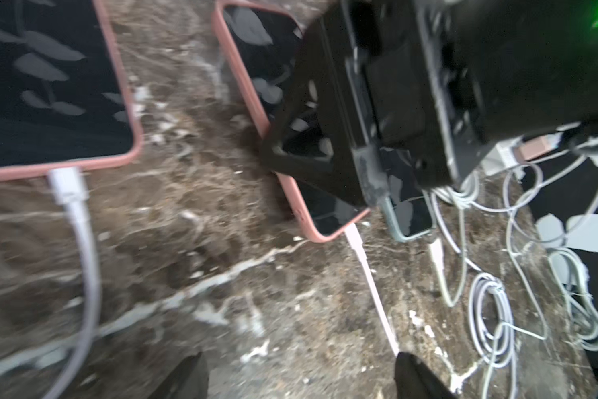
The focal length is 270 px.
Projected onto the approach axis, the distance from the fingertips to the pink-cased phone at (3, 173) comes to 5 centimetres.
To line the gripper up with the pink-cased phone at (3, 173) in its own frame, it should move 13 centimetres to the left and 5 centimetres up.
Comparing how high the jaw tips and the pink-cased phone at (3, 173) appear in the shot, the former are lower.
